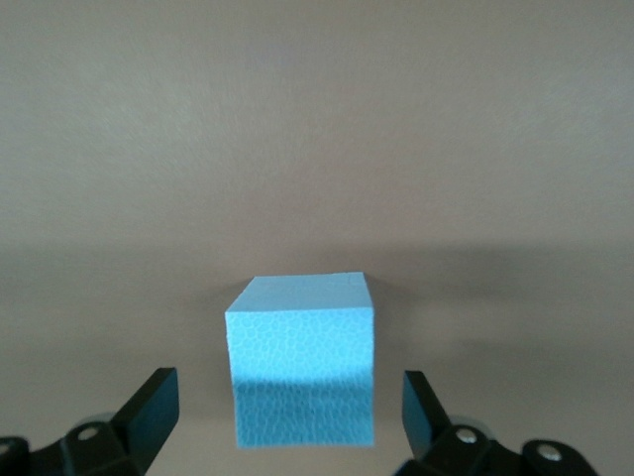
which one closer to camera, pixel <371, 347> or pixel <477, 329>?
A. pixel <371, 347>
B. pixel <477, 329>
A.
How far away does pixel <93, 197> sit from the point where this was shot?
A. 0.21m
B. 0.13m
A.
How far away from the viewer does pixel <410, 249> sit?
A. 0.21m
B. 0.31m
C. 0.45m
A.
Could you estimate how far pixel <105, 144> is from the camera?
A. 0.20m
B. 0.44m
A.
